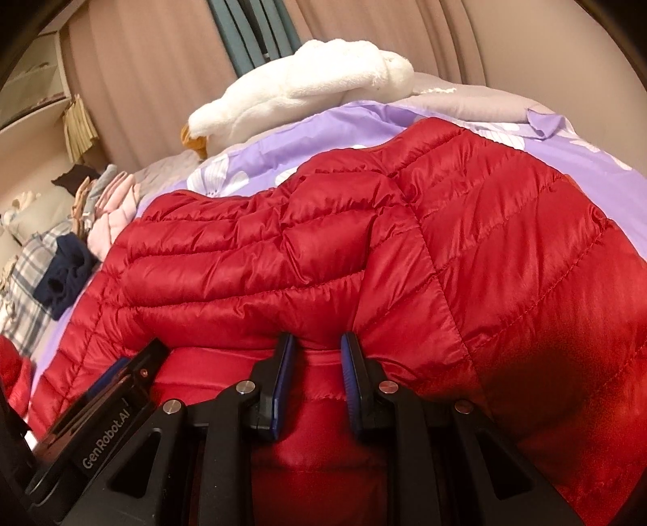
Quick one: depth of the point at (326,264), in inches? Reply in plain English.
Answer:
4.5 in, roughly.
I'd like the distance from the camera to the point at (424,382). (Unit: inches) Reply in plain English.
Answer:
Approximately 3.3 in.
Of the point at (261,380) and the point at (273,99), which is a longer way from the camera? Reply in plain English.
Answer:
The point at (273,99) is further.
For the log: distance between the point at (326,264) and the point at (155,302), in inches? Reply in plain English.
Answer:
approx 4.0 in
